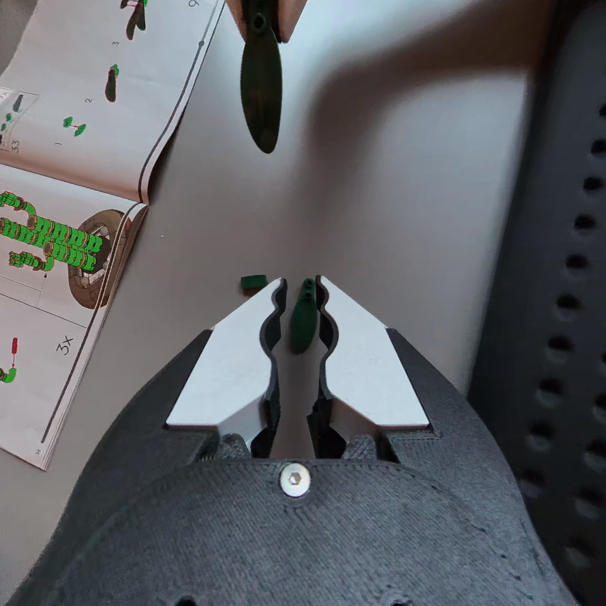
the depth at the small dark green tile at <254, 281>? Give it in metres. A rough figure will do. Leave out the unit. 0.17
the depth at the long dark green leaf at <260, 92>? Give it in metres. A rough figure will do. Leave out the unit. 0.09
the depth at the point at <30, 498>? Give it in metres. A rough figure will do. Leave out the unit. 0.17
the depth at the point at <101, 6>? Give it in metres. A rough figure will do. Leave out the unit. 0.22
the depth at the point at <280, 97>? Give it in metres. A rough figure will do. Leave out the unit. 0.09
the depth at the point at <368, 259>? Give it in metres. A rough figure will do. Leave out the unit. 0.16
